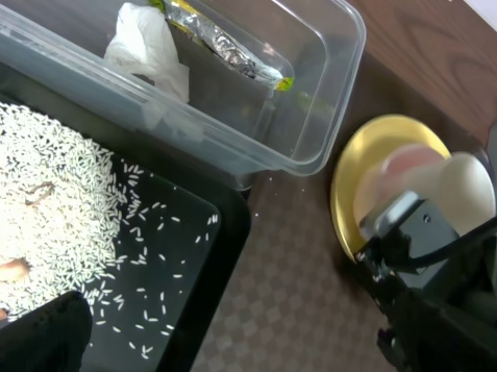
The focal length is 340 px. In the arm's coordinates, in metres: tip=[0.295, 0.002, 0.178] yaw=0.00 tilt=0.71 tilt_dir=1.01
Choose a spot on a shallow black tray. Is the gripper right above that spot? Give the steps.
Shallow black tray: at (201, 198)
Spot straight below the gripper: (140, 259)
Gap right in the image ≈ 0.048 m
Gap up in the image ≈ 0.050 m
Image right, in the arm's axes = (cos(yaw), sin(yaw)) = (cos(0.00), sin(0.00)) = (1.000, 0.000)
Image up, in the arm's axes = (-sin(yaw), cos(yaw)) = (0.000, 1.000)
Move = gap right * image right + gap up * image up = 0.048 * (1.000, 0.000) + 0.050 * (0.000, 1.000) = (0.048, 0.050) m
Target = tip + move = (0.295, 0.002) + (0.048, 0.050) = (0.343, 0.052) m
Length of the move = sqrt(0.048^2 + 0.050^2) = 0.069 m
Lined up (within 0.02 m)? 0.069 >= 0.02, so no
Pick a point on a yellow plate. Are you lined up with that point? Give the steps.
Yellow plate: at (394, 130)
Spot straight below the gripper: (140, 259)
Gap right in the image ≈ 0.253 m
Gap up in the image ≈ 0.130 m
Image right, in the arm's axes = (cos(yaw), sin(yaw)) = (cos(0.00), sin(0.00)) = (1.000, 0.000)
Image up, in the arm's axes = (-sin(yaw), cos(yaw)) = (0.000, 1.000)
Move = gap right * image right + gap up * image up = 0.253 * (1.000, 0.000) + 0.130 * (0.000, 1.000) = (0.253, 0.130) m
Target = tip + move = (0.295, 0.002) + (0.253, 0.130) = (0.548, 0.132) m
Length of the move = sqrt(0.253^2 + 0.130^2) = 0.284 m
Lined up (within 0.02 m)? 0.284 >= 0.02, so no
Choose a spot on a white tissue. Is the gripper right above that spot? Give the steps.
White tissue: at (141, 52)
Spot straight below the gripper: (140, 259)
Gap right in the image ≈ -0.011 m
Gap up in the image ≈ 0.155 m
Image right, in the arm's axes = (cos(yaw), sin(yaw)) = (cos(0.00), sin(0.00)) = (1.000, 0.000)
Image up, in the arm's axes = (-sin(yaw), cos(yaw)) = (0.000, 1.000)
Move = gap right * image right + gap up * image up = -0.011 * (1.000, 0.000) + 0.155 * (0.000, 1.000) = (-0.011, 0.155) m
Target = tip + move = (0.295, 0.002) + (-0.011, 0.155) = (0.284, 0.157) m
Length of the move = sqrt((-0.011)^2 + 0.155^2) = 0.155 m
Lined up (within 0.02 m)? 0.155 >= 0.02, so no
